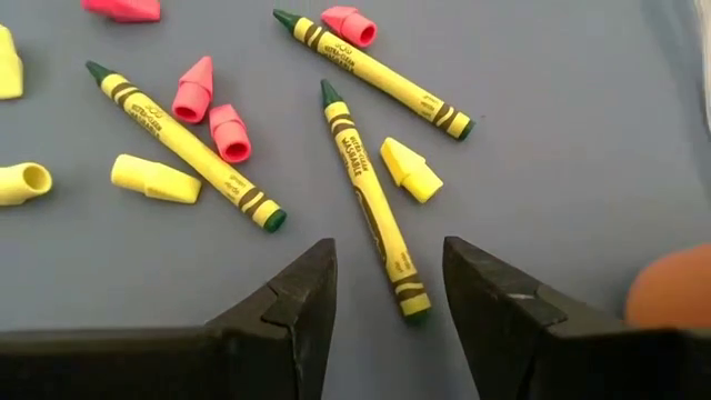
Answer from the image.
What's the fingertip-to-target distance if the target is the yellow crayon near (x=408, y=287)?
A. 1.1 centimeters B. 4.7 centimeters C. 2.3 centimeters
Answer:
A.
